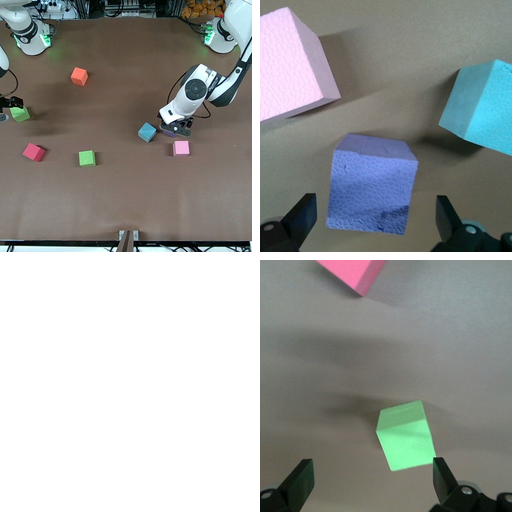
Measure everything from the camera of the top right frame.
### How should the jaws travel relative to themselves to get to the pink block seen at (272, 65)?
6.3 cm to the left / 10.4 cm up / 2.8 cm back

### Which is the closer one to the gripper tips, the light blue block seen at (500, 108) or the purple block seen at (372, 181)?
the purple block

